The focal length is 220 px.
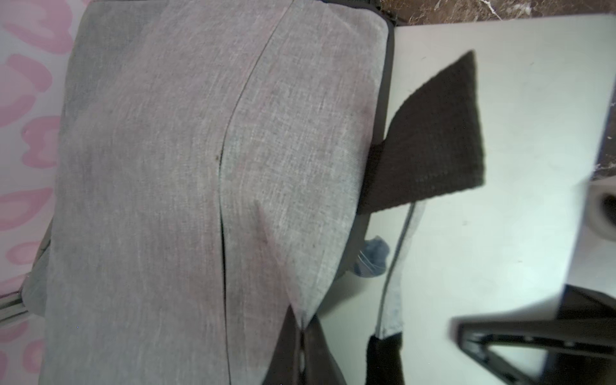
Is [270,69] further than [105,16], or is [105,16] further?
[105,16]

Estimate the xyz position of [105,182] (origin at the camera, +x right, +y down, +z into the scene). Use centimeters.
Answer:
(-15.1, -0.7, 16.6)

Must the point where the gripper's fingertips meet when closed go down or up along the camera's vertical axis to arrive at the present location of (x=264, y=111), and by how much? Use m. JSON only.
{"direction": "up", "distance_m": 0.092}

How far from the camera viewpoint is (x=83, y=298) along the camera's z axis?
0.18 meters

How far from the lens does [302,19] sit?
144 millimetres

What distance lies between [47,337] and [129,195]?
0.473 ft

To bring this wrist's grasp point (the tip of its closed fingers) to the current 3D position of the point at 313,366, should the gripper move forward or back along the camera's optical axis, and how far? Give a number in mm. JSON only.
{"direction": "back", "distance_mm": 34}

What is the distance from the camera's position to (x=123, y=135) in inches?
6.03

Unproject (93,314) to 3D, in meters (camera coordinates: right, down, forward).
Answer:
(-0.171, 0.095, 0.176)

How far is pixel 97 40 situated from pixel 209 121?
21.1 cm

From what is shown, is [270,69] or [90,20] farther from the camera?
[90,20]

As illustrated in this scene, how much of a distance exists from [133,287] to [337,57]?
21.0 centimetres

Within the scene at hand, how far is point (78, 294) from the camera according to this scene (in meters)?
0.18

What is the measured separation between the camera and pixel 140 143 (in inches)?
5.73

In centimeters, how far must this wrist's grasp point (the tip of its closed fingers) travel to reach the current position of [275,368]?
3.5

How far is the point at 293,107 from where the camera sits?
0.12m

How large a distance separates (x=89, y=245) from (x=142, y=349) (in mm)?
90

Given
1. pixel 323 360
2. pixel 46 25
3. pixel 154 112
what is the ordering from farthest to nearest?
1. pixel 46 25
2. pixel 154 112
3. pixel 323 360

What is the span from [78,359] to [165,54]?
0.24 m

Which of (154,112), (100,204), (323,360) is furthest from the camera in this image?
(100,204)

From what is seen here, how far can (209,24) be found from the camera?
0.525 feet

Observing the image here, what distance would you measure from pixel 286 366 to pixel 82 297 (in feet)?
0.71

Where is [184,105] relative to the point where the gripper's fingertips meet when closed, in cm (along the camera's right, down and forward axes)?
(-7.4, -10.1, 4.1)

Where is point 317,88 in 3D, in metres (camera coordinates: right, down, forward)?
(0.009, -0.055, 0.123)

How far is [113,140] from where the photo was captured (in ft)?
0.52

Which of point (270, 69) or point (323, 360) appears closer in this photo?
point (323, 360)

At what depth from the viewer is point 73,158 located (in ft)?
0.59
